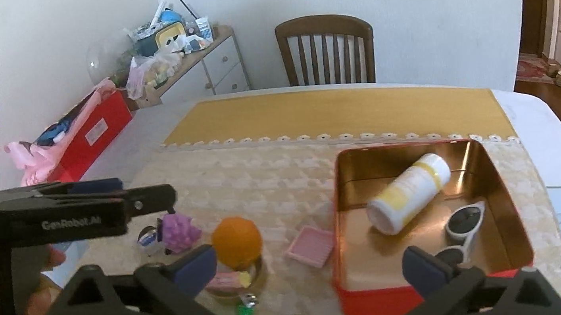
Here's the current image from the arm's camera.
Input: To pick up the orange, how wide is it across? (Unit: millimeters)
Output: ~51 mm
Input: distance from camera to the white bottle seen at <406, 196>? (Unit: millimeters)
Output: ~293 mm
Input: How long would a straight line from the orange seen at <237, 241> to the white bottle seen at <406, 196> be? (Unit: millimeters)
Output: ~175 mm
